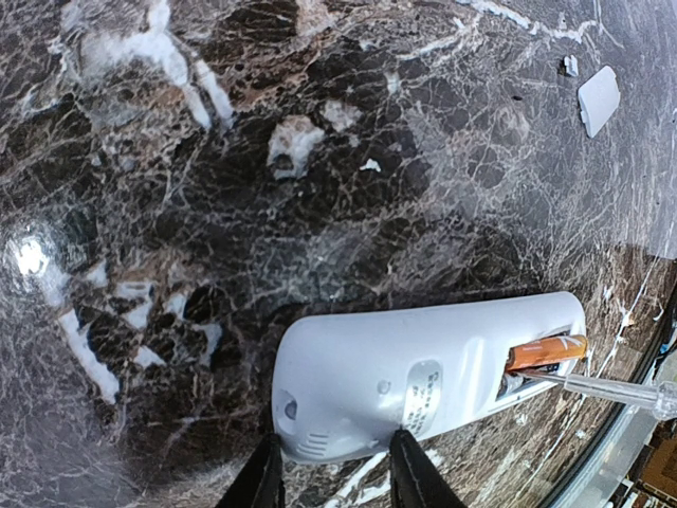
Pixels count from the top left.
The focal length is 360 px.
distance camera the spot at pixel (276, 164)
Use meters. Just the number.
0.084

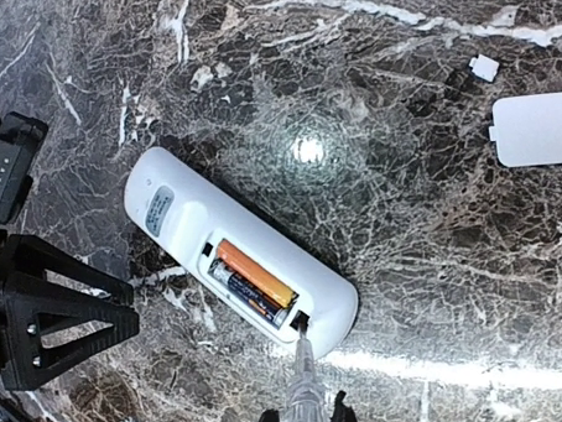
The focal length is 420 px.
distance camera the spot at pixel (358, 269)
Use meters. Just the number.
0.186

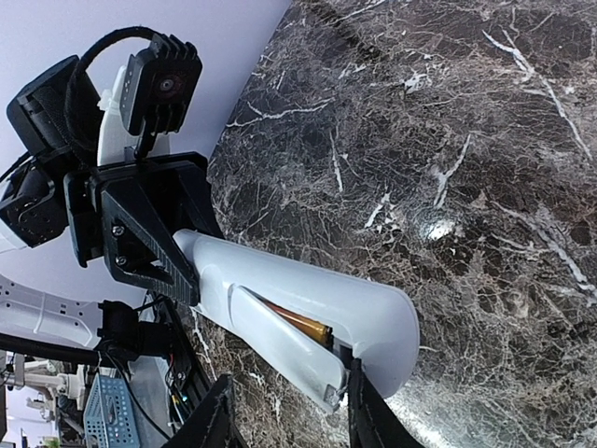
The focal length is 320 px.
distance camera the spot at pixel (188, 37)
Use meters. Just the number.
0.537

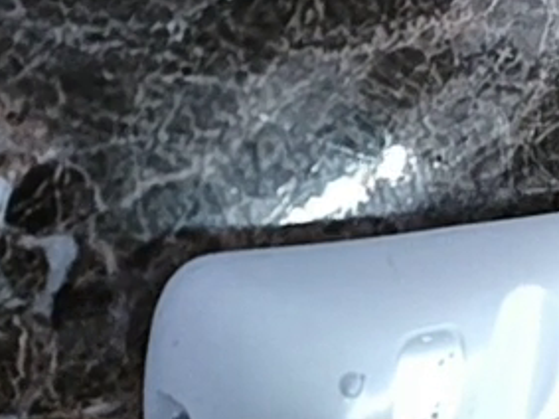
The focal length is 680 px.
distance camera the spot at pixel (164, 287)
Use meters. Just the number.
0.092

